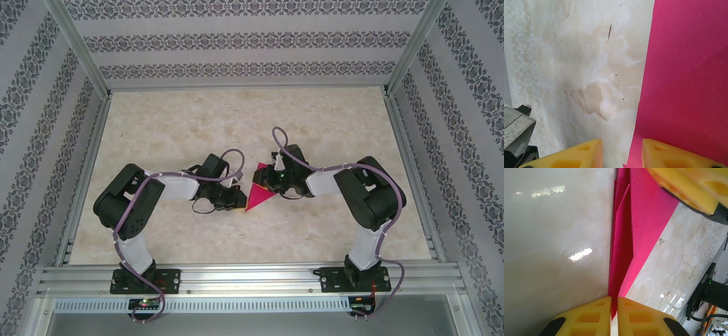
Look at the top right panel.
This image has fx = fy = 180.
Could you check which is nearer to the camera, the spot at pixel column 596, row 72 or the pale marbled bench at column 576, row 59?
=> the spot at pixel column 596, row 72
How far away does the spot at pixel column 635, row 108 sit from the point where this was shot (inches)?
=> 4.0 inches
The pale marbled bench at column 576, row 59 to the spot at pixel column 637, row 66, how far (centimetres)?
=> 7.3 centimetres
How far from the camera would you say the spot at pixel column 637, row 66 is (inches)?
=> 3.8 inches
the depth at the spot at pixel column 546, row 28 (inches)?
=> 8.0 inches
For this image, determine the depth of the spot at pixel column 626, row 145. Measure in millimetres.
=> 116 millimetres
